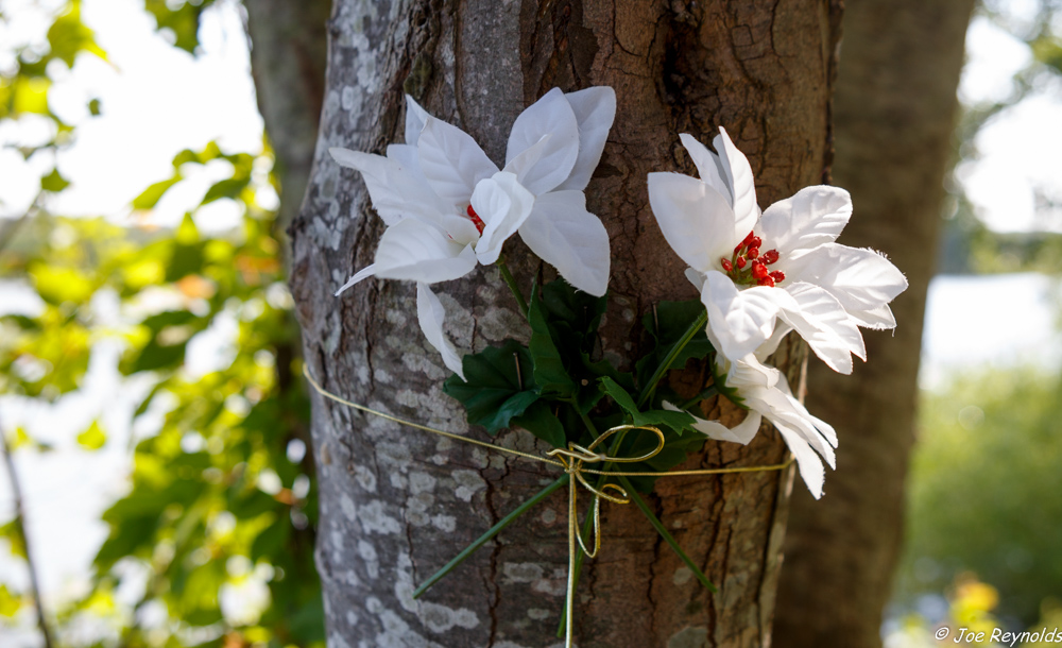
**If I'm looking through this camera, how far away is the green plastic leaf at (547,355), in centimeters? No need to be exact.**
42 cm

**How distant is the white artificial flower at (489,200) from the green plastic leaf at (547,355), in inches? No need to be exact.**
4 in

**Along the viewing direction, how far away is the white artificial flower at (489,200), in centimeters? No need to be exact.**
38 cm

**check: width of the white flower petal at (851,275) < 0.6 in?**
no

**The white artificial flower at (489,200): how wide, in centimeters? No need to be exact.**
16 cm

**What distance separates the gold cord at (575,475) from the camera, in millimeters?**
457 mm

